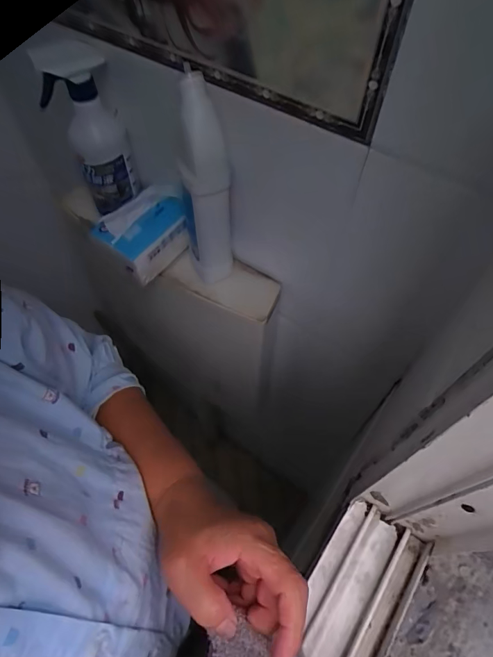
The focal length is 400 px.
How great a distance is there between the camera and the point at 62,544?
229 mm

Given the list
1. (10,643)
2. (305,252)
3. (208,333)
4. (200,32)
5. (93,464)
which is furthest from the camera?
(208,333)

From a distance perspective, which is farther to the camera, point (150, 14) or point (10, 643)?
point (150, 14)

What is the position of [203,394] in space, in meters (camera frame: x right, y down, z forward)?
(-0.092, 0.143, 0.856)

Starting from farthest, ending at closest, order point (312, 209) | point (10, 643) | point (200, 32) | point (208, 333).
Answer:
point (208, 333), point (312, 209), point (200, 32), point (10, 643)

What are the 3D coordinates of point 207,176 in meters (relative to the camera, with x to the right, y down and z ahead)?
(-0.039, -0.150, 0.391)

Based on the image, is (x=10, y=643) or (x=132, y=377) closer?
(x=10, y=643)

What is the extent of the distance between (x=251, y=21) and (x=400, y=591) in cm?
46.4

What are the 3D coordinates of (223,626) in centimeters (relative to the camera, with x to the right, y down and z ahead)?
(-1.5, 19.3, 25.6)

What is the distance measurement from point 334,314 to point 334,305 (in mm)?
13

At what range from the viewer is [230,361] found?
796 mm

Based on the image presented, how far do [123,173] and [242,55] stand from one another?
0.236m

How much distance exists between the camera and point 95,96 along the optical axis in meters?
0.456

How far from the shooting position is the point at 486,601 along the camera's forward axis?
30.5 centimetres

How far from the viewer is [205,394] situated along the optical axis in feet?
2.806

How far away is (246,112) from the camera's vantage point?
373mm

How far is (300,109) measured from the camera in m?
0.338

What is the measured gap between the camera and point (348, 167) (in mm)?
363

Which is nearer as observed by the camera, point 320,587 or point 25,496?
point 25,496

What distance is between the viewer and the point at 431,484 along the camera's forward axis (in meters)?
0.244

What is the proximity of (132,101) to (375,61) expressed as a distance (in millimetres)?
321

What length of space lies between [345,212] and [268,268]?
5.87 inches

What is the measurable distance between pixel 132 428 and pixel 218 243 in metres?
0.237
